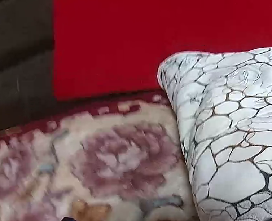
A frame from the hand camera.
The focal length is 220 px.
(1) Given 4 in, is the floral blanket at <35, 181> nearer the camera than that?
Solution: No
(2) what depth is the red cushion at <201, 5> at
(Unit: inches)
Solution: 17.1
(3) Please compare the point at <49, 162> and the point at <214, 64> and say which is nearer to the camera.
Solution: point at <214, 64>
(4) the depth at the point at <212, 213>, in inches?
Solution: 4.4
(5) Find the depth of the point at <54, 217>. (Unit: inches)
Solution: 7.6
(6) Which is nearest the camera out of the point at <221, 23> and the point at <115, 218>?
Solution: point at <115, 218>
(7) Along the viewing direction, how far away is the point at <43, 35>, in inches?
Solution: 19.7
